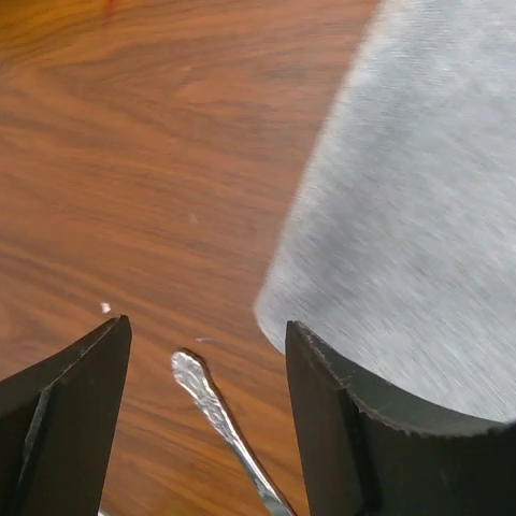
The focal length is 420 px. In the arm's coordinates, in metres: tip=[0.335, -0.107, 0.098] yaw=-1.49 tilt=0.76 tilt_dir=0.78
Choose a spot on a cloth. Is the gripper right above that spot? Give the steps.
Cloth: at (421, 255)
Where the gripper would land: (296, 270)
Offset right in the picture ≈ 0.059 m
Offset up in the picture ≈ 0.017 m
Picture right, in the arm's axes = (cos(yaw), sin(yaw)) = (cos(-1.49), sin(-1.49)) = (0.081, -0.997)
Picture up, in the arm's axes = (-sin(yaw), cos(yaw)) = (0.997, 0.081)
Move = offset right · picture right + offset up · picture up = 0.059 · (0.081, -0.997) + 0.017 · (0.997, 0.081) = (0.022, -0.057) m
New position = tip + move = (0.335, -0.107) + (0.022, -0.057) = (0.357, -0.164) m
Length of the move = √(0.022² + (-0.057)²) = 0.061 m
Lined up (within 0.02 m)? 0.061 ≥ 0.02, so no
